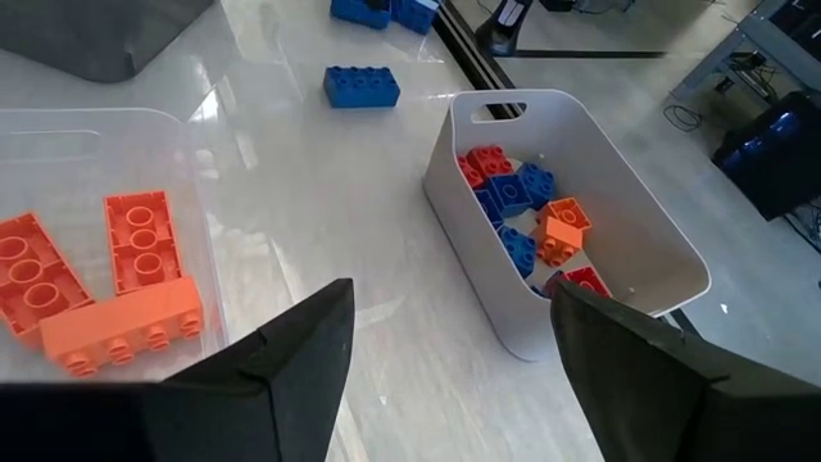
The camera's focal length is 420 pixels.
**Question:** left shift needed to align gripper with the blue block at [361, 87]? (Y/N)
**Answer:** Y.

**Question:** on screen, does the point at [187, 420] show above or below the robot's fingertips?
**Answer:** Below.

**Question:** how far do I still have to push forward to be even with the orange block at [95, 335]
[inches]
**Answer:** ~2.4 in.

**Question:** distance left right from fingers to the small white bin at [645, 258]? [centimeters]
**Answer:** 17.3 cm right.

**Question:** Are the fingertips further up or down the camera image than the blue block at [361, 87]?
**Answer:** Down.

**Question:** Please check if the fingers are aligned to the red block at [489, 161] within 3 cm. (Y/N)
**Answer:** N.

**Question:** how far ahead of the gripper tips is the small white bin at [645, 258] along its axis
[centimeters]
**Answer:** ~20.1 cm.

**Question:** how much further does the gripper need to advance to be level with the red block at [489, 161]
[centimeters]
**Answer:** ~26.7 cm.

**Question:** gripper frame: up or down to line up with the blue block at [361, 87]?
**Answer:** Up.

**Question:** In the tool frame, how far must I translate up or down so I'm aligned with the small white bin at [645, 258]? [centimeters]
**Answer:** 7.9 cm down.

